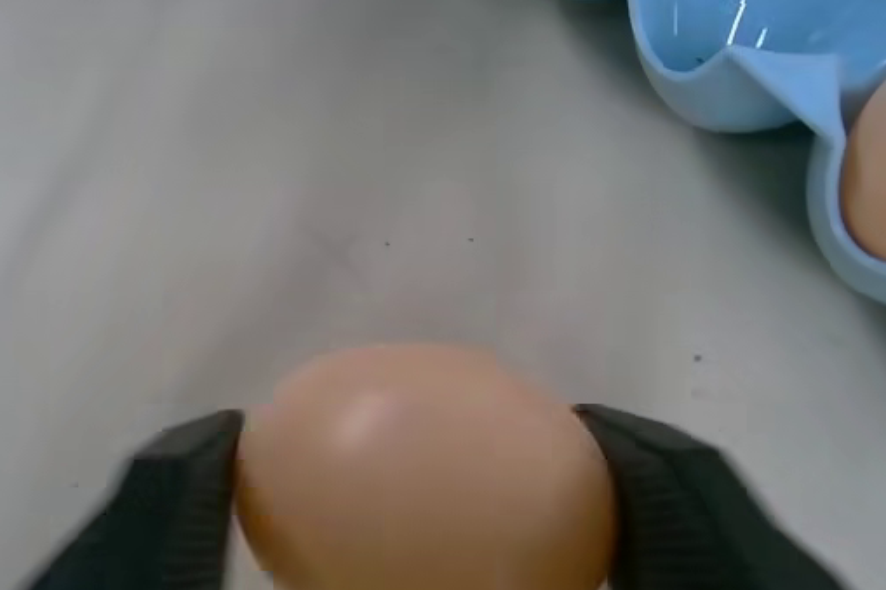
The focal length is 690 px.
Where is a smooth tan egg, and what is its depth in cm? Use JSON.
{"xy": [425, 498], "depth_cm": 7.7}
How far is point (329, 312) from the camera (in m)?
0.14
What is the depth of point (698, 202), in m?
0.14
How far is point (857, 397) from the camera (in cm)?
12.1
